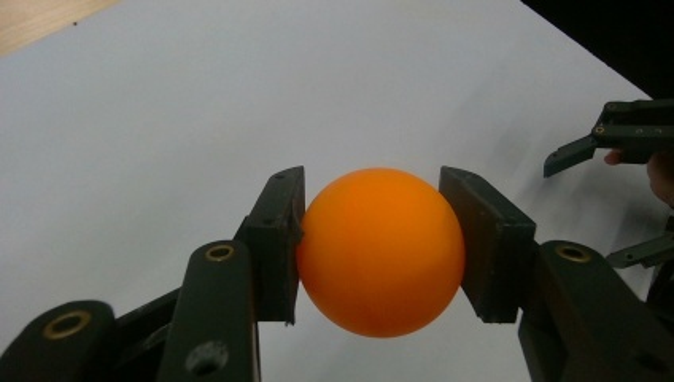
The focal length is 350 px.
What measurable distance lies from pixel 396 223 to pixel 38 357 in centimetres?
6.6

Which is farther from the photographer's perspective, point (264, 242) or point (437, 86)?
point (437, 86)

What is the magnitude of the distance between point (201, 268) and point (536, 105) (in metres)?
0.386

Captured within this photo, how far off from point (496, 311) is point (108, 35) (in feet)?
1.072

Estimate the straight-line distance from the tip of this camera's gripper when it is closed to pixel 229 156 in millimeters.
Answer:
173

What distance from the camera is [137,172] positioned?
0.778ft

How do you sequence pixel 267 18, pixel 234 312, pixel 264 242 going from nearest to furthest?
pixel 234 312, pixel 264 242, pixel 267 18

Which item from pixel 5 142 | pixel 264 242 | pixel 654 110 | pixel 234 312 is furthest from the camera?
pixel 654 110

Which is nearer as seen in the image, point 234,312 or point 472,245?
point 234,312

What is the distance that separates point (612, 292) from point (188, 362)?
0.071m

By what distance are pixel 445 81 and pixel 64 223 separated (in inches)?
13.01

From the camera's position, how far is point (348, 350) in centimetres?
22.3

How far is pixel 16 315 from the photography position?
19.4 cm

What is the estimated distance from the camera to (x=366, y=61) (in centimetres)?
32.4

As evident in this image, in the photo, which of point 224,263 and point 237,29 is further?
point 237,29

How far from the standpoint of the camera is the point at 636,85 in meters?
0.450

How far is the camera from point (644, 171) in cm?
35.6

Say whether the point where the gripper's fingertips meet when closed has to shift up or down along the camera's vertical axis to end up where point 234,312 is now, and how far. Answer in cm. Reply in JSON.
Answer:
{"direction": "down", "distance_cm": 1.8}

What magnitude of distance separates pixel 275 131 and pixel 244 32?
102mm

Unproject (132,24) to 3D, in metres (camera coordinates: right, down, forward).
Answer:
(-0.167, -0.136, 0.280)

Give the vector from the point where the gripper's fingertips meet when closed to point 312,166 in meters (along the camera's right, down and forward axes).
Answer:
(-0.029, -0.021, 0.158)

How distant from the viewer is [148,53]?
27.3 cm

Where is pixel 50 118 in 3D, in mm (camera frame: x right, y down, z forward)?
(-199, -50, 237)

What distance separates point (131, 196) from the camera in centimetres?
23.1

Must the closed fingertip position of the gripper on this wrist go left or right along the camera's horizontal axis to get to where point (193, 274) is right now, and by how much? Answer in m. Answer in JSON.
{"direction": "left", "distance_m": 0.038}

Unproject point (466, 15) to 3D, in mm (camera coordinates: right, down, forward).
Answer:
(145, -197, 384)

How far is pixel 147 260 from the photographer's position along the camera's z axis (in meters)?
0.217
